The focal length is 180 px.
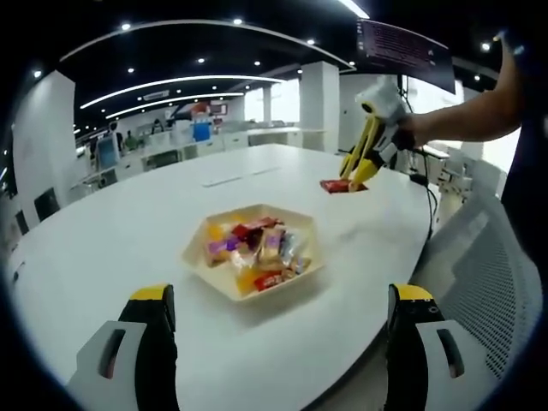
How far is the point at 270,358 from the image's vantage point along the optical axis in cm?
13.4

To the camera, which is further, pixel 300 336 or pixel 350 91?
pixel 350 91

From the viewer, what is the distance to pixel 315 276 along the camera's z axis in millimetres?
235

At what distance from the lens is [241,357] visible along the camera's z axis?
133 mm

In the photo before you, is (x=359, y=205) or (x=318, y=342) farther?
(x=359, y=205)

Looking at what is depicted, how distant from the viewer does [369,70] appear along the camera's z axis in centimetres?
335.8

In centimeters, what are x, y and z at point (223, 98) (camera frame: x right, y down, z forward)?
(-208.5, -406.1, 549.6)

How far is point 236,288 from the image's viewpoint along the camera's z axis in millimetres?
208

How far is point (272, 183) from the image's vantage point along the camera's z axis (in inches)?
22.40

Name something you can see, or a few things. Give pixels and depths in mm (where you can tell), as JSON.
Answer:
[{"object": "mesh chair", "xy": [491, 265]}, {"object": "pale hexagonal tray", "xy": [253, 251], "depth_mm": 241}, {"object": "white table", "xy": [102, 232]}, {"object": "red bar", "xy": [336, 185], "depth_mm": 288}]

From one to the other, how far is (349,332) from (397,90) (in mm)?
362

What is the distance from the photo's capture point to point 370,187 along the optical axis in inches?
21.17

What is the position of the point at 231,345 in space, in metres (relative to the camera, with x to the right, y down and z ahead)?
(-0.051, 0.143, 0.145)

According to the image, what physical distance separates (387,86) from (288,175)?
462 mm

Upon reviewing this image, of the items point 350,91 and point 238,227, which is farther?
point 350,91

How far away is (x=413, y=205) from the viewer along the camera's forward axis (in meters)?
0.414

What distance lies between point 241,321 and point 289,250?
124mm

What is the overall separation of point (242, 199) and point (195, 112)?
238.49 inches
